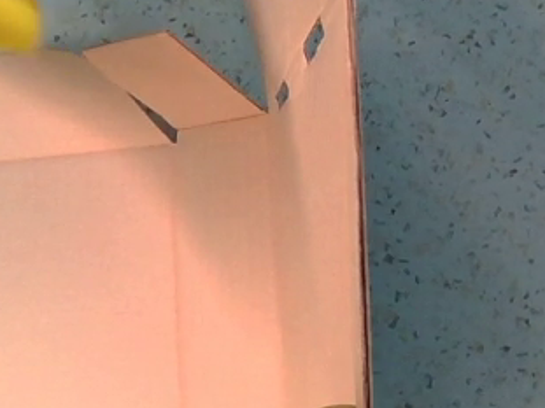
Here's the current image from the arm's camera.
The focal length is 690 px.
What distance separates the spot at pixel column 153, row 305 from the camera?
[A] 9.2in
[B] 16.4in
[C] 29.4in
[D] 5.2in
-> [A]
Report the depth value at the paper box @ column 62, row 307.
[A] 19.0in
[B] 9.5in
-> [B]
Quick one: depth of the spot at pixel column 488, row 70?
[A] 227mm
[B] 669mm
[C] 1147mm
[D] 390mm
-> [A]
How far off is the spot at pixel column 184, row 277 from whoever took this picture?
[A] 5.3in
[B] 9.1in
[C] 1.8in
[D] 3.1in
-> [B]
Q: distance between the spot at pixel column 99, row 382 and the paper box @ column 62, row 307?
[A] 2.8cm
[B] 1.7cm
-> [A]
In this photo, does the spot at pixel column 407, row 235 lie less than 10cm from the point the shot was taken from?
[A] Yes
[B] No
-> [B]
